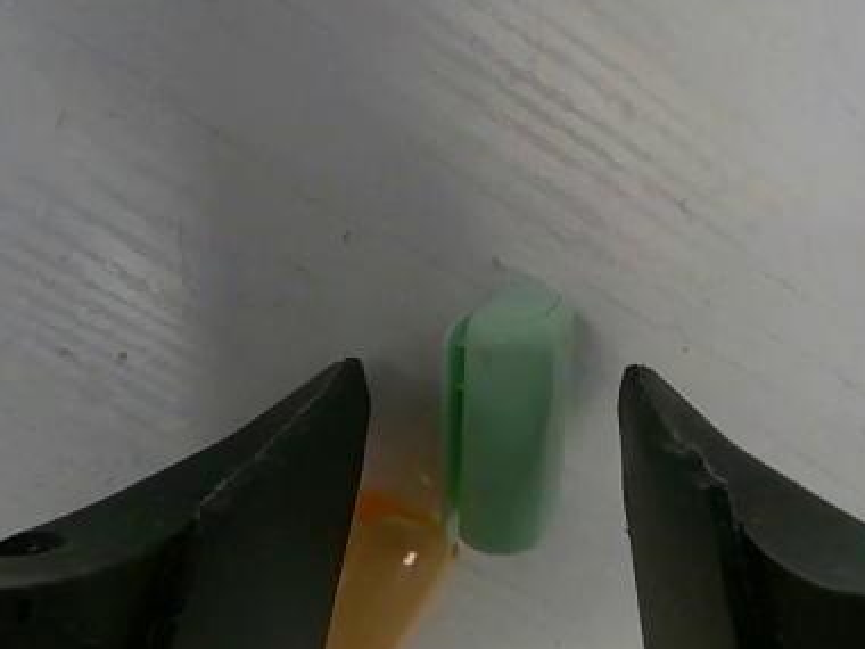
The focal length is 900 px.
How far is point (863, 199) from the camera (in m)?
0.162
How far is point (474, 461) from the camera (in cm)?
14.1
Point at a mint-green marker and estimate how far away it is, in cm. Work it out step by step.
Location: (511, 351)
Edges: (503, 552), (511, 291)
Span in pixels = sqrt((511 - 503)**2 + (552 - 291)**2) = 261 px
Actual span ~ 4.3 cm
Distance from the camera = focal length * actual span / span in pixels = 900 * 4.3 / 261 = 14.8 cm
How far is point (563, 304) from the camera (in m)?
0.152
